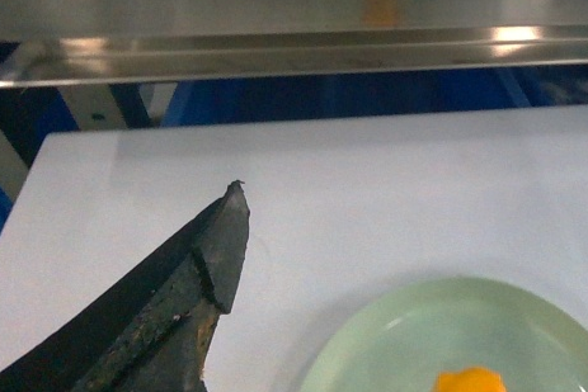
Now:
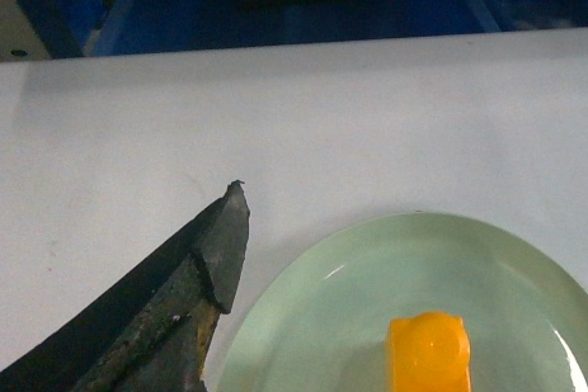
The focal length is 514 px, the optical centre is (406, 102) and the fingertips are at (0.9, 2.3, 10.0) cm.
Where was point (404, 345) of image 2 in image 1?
out of view
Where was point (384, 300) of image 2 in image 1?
[430, 356]
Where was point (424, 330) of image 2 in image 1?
[467, 385]
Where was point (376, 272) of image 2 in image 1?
[422, 331]
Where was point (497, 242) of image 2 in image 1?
[530, 307]
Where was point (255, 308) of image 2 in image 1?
[317, 361]
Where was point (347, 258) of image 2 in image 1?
[395, 318]
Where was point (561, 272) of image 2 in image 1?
out of view
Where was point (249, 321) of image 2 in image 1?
[312, 373]
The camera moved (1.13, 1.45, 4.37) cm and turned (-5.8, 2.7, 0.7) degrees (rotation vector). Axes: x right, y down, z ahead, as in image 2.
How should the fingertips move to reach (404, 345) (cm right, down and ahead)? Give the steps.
Match in image 1: out of view, so can't triangulate
Estimated depth: about 19.3 cm
Right of the camera = (x - centre x) * depth / focal length = (404 - 406) * 19.3 / 514 = -0.1 cm
Down from the camera = (y - centre y) * depth / focal length = (345 - 102) * 19.3 / 514 = 9.1 cm
From the fingertips = (right, down, depth) - fingertips = (-0.1, 9.1, 19.3) - (0.9, 2.3, 10.0) = (-1.0, 6.8, 9.3) cm
Would closing now pinch that exact spot? no
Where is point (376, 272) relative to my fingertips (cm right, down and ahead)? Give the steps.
Match in image 1: (422, 331)
Lens distortion: small
Without the rotation = (422, 331) rotated by (5.8, -2.7, -0.7) degrees = (400, 271)
Parallax in x = 400 - 376 = 24 px
Pixels from centre = 400 - 406 = -6 px
Depth = (focal length * move right - pixels from centre * move ahead) / parallax = (514 * 1.13 - (-6) * 4.37) / 24 = (580.82 - (-26.22)) / 24 = 607.04 / 24 = 25.3 cm
Right of the camera = (x - centre x) * depth / focal length = (376 - 406) * 25.3 / 514 = -1.5 cm
Down from the camera = (y - centre y) * depth / focal length = (272 - 102) * 25.3 / 514 = 8.4 cm
From the fingertips = (right, down, depth) - fingertips = (-1.5, 8.4, 25.3) - (0.9, 2.3, 10.0) = (-2.4, 6.1, 15.3) cm
Would closing now pinch that exact spot? no
